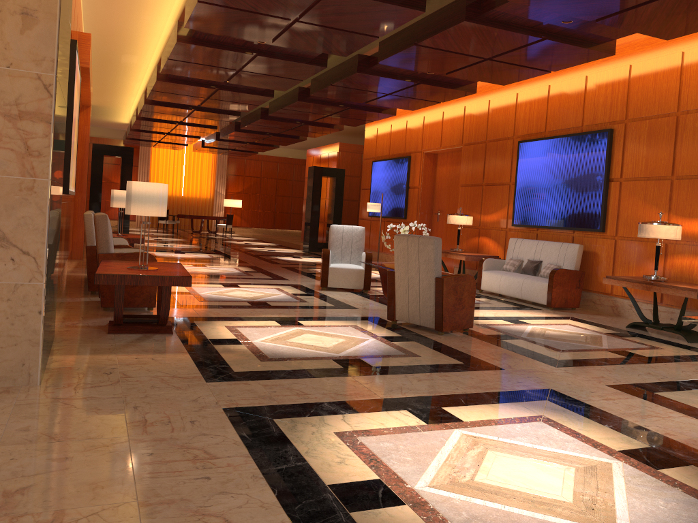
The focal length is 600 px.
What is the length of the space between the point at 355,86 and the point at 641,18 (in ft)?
16.2

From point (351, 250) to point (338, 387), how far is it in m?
5.41

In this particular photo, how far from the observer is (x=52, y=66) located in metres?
3.43

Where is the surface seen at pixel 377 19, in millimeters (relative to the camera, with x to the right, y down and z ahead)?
(317, -2390, 6617)

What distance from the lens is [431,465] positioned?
274 centimetres

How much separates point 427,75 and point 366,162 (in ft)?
22.3

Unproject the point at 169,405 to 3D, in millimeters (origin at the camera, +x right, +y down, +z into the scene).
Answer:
(-985, 923, 3312)

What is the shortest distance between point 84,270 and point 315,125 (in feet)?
24.1

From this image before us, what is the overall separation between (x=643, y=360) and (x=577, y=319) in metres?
2.33

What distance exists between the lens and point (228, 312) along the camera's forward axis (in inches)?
251

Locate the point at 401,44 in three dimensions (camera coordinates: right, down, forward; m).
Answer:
(0.68, -2.49, 7.81)

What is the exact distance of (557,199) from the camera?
9327 mm

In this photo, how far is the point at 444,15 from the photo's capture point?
688 cm

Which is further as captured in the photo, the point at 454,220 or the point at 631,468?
the point at 454,220

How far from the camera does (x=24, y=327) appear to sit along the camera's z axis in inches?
136

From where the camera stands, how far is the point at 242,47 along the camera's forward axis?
8443mm

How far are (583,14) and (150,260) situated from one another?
4.99 metres

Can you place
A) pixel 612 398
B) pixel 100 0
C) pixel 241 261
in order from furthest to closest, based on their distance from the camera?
1. pixel 241 261
2. pixel 100 0
3. pixel 612 398

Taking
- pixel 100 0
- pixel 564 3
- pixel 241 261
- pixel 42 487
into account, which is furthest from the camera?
pixel 241 261

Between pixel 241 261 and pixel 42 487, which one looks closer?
pixel 42 487

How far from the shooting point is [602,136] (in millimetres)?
8560

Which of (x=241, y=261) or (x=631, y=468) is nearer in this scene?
(x=631, y=468)

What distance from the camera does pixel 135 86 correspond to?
53.1 feet
